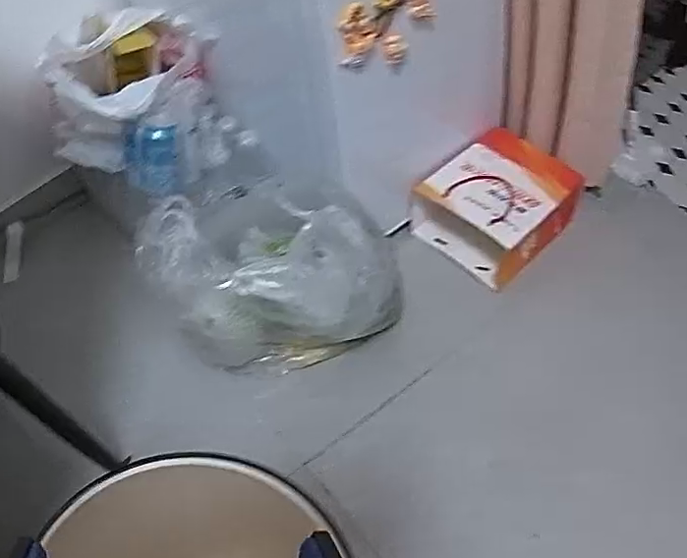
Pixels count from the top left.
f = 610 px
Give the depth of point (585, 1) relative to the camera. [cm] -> About 86.6 centimetres.
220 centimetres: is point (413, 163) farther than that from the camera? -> No.
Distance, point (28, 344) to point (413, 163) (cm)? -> About 76.1 centimetres.
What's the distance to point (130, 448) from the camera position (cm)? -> About 85.3 centimetres.
